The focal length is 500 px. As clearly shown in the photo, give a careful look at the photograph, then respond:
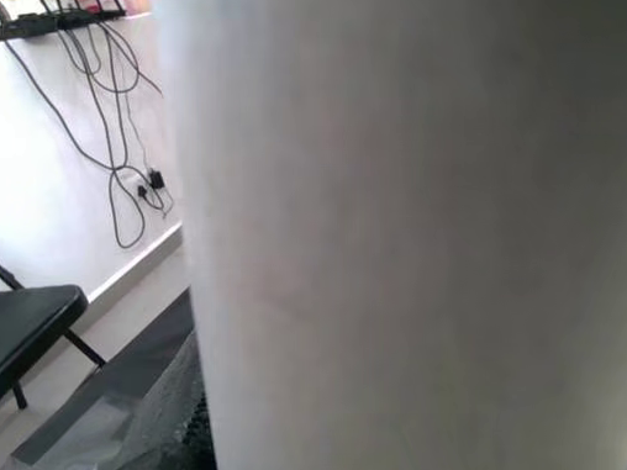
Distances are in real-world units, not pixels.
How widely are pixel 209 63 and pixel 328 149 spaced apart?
1.4cm

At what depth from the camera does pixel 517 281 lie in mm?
47

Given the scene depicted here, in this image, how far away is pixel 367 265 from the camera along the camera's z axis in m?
0.049

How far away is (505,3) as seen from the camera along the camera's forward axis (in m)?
0.039

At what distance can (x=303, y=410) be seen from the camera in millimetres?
56

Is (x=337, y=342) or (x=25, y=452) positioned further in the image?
(x=25, y=452)

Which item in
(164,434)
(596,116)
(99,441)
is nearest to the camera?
(596,116)

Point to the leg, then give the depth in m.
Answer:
[419, 222], 0.046 m

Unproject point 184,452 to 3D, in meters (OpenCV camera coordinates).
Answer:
(-0.017, 0.028, 0.065)

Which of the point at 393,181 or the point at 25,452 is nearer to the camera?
the point at 393,181

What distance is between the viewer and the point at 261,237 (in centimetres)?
5.1

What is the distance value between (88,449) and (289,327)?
0.228 meters

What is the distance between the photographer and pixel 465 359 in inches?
2.00

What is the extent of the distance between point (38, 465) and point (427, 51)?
266 millimetres

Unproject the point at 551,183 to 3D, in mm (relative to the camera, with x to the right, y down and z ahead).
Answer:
(21, -5, 44)

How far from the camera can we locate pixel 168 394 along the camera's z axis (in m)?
0.071

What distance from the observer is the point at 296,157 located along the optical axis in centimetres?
4.7

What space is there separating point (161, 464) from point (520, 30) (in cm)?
6.3
